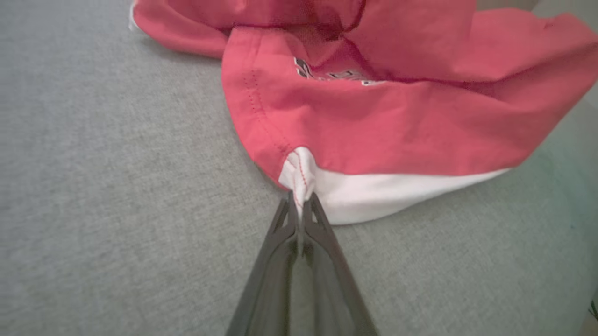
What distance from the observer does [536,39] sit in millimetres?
125

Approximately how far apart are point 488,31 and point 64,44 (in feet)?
0.875

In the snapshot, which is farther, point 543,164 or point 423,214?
point 543,164

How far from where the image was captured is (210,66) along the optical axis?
0.486ft

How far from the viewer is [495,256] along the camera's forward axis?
0.419 ft

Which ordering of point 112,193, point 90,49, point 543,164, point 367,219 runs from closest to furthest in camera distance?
point 112,193 < point 367,219 < point 90,49 < point 543,164

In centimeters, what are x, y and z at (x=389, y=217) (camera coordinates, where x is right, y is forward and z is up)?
(4.8, 12.1, -2.1)

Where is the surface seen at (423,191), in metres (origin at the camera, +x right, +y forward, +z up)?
(0.066, 0.120, -0.007)

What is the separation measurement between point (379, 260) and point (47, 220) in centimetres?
13.8

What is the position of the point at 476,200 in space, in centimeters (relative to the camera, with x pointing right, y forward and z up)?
(11.4, 14.3, -1.5)

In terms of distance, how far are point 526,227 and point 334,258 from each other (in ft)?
0.538

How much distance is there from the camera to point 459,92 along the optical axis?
0.413ft

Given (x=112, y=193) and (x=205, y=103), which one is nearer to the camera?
(x=112, y=193)

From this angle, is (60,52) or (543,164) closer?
(60,52)

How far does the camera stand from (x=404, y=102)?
12.0 cm

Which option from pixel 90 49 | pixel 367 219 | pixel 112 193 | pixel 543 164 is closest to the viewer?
pixel 112 193

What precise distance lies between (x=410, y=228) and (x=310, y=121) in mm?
77

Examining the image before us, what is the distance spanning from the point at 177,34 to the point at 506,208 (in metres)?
0.242

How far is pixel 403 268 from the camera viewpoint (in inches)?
4.26

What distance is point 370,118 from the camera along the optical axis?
12.2 cm

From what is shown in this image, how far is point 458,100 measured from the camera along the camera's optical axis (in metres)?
0.127

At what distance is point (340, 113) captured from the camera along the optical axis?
0.120 m

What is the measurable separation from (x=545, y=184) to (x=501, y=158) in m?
0.097
